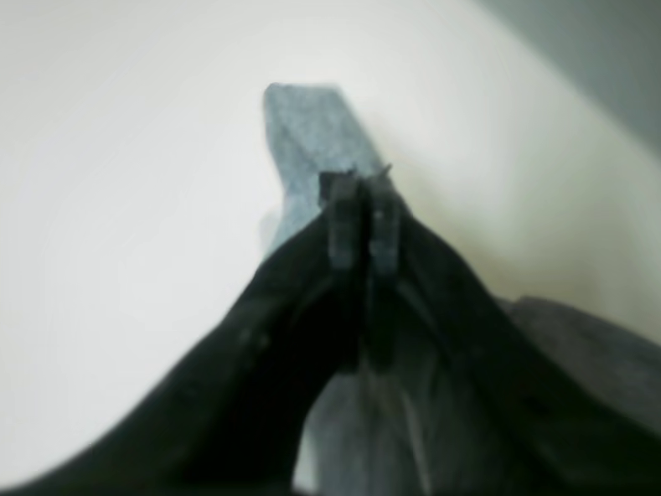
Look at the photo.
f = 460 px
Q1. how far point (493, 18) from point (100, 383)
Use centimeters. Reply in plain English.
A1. About 25.4 cm, straight-line.

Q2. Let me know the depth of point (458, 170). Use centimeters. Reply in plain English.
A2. I'd say 20.4 cm.

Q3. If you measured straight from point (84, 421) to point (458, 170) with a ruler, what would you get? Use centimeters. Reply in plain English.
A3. I'd say 17.7 cm.

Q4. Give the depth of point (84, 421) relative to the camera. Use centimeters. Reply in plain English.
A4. Somewhere near 16.5 cm.

